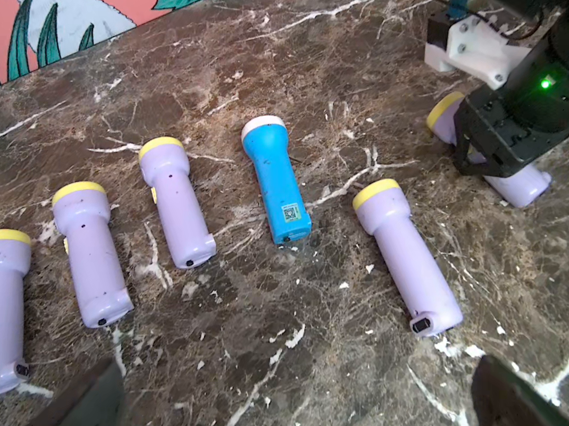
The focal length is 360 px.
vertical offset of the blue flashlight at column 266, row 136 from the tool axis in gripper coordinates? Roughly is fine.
down by 41 millimetres
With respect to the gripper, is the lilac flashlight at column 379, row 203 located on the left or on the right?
right
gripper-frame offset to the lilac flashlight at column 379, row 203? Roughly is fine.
right by 74 millimetres, down by 74 millimetres and forward by 204 millimetres
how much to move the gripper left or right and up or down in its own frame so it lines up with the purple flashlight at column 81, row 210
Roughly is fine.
left by 191 millimetres and down by 86 millimetres
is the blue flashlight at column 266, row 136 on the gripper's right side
no
